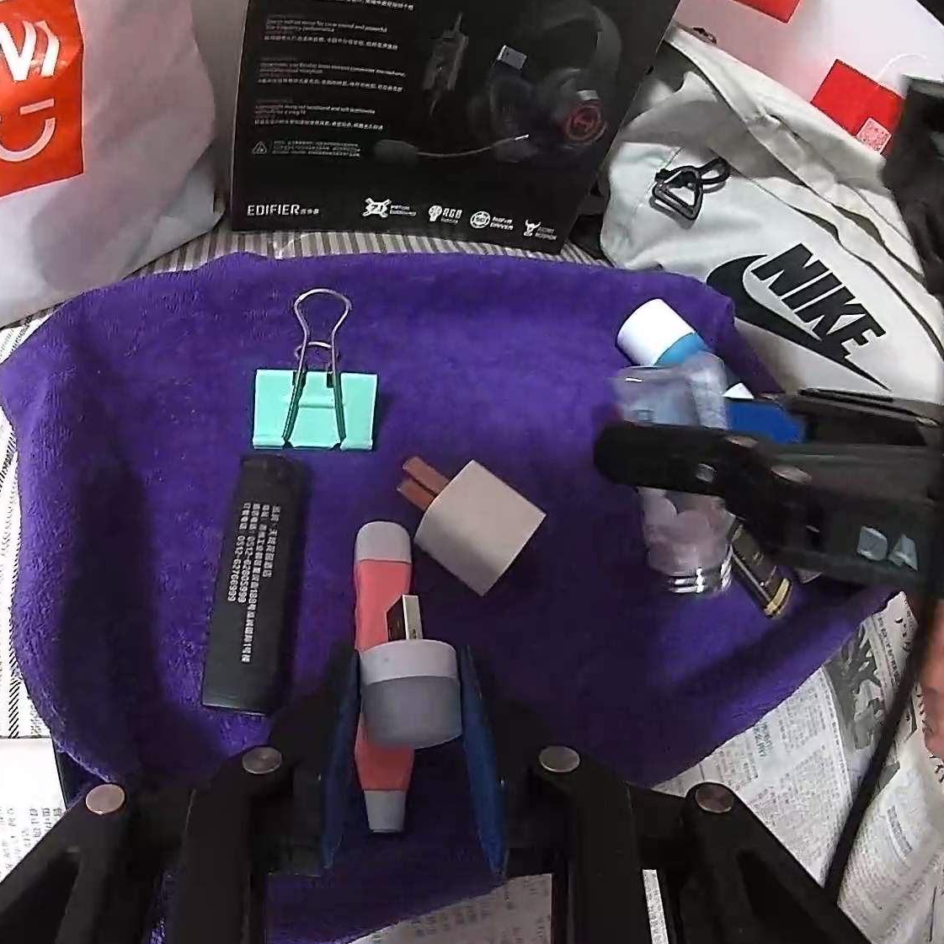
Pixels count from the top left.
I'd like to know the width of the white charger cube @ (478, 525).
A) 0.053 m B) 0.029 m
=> B
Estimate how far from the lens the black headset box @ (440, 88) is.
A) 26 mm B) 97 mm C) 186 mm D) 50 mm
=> C
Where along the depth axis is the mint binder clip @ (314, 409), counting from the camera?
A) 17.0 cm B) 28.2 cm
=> A
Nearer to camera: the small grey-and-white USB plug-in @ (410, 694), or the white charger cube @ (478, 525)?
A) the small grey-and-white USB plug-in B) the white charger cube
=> A
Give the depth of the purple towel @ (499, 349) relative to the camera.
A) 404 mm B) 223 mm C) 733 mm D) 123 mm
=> B
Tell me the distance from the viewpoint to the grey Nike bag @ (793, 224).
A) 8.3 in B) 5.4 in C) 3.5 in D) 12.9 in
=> A
